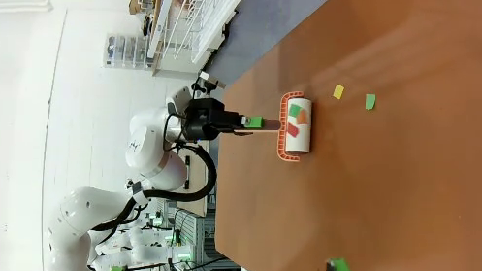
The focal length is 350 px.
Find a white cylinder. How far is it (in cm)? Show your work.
Location: (299, 106)
Edges: (297, 155), (299, 99)
Size in the image = √((299 - 297)² + (155 - 99)²) = 56 px
Real size ≈ 11.0 cm
Depth = focal length · real size / size in the image = 350 · 11.0 / 56 = 68.8 cm
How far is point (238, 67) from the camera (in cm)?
342.6
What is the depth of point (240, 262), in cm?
109.6
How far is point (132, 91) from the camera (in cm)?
371.5
